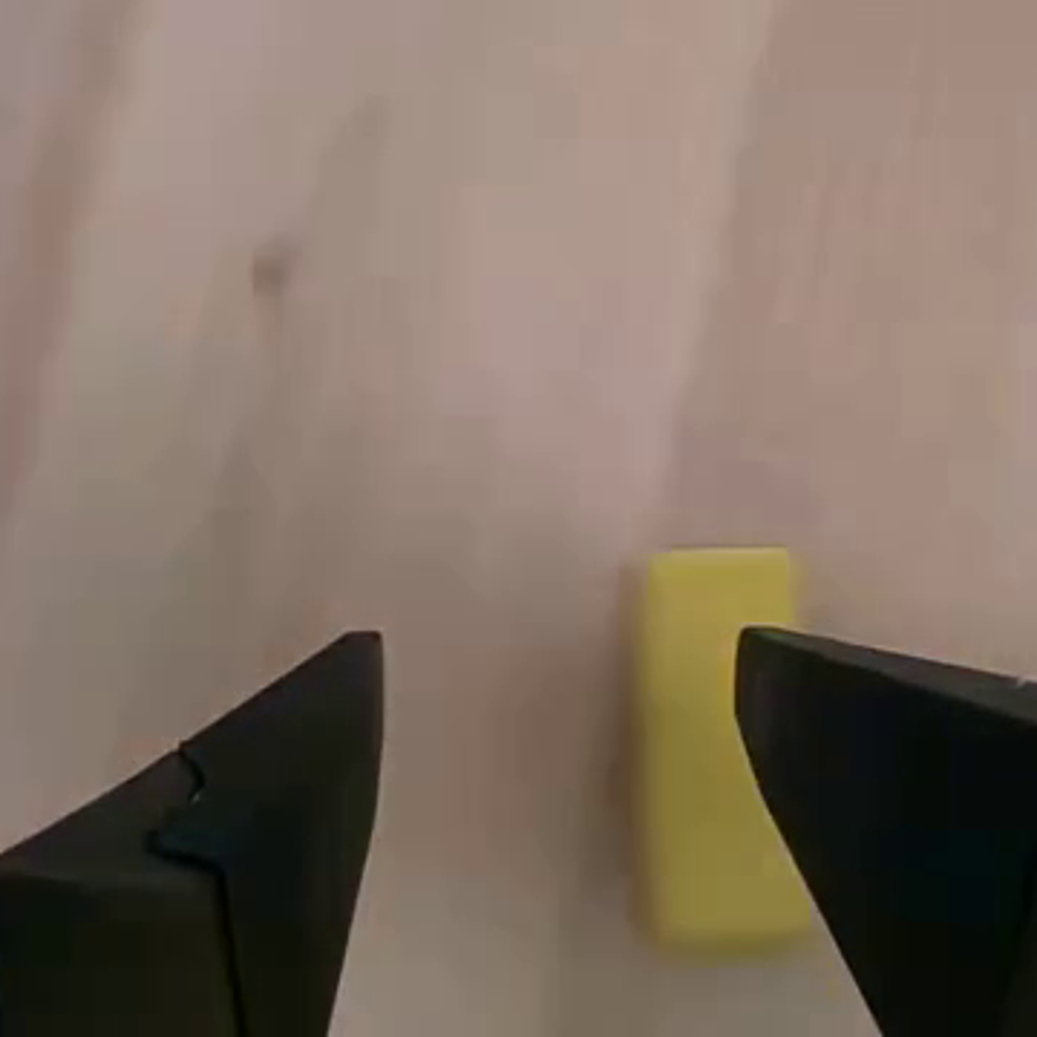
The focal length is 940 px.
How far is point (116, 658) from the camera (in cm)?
12.9
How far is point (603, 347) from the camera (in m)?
0.134
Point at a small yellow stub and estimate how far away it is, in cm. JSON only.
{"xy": [715, 747], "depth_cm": 12.5}
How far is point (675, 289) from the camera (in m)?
0.135
